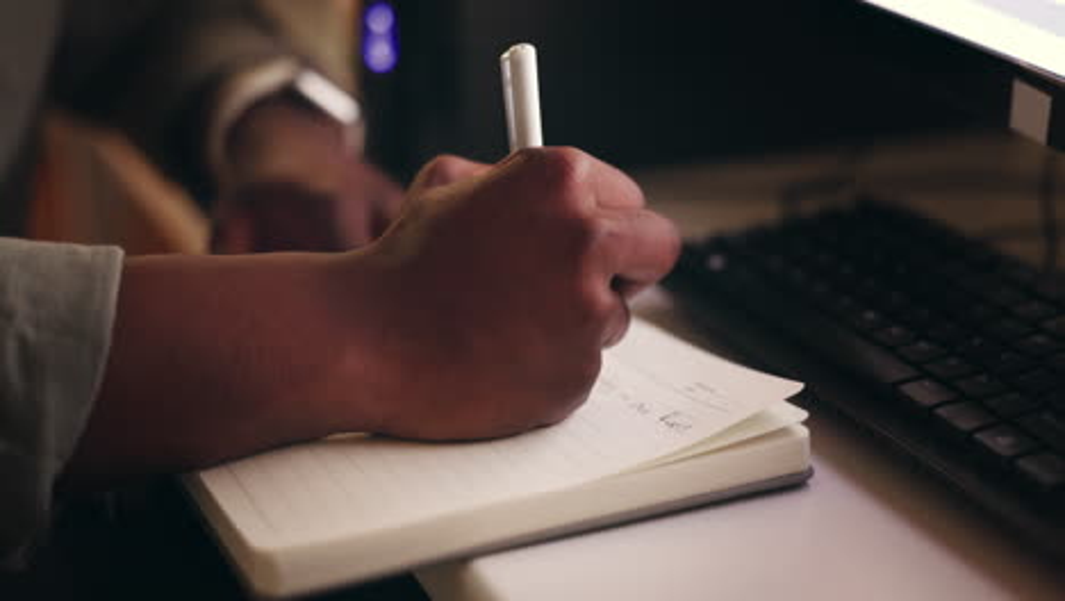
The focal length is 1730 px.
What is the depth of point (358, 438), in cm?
61.6
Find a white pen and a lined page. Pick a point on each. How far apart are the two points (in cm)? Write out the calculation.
White pen: pixel (522, 96), depth: about 62.9 cm
Lined page: pixel (465, 476), depth: about 58.3 cm
Offset across the image: about 13.5 cm
Depth offset = 62.9 - 58.3 = 4.6 cm
Distance = sqrt(offset across the image^2 + depth offset^2) = sqrt(13.5^2 + 4.6^2) = 14.3 cm
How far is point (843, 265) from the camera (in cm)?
75.1
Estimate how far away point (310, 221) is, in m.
0.918
